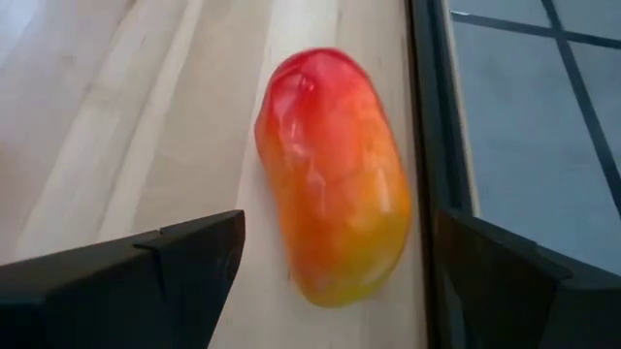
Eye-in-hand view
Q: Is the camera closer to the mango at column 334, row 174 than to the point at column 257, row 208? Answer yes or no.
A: Yes.
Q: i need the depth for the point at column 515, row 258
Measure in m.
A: 0.070 m.
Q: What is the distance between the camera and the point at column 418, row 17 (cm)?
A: 21.6 cm.
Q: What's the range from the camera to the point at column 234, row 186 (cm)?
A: 15.9 cm.
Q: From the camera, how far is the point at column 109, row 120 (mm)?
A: 166 mm.
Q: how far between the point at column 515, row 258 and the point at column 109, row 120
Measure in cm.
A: 18.5 cm.
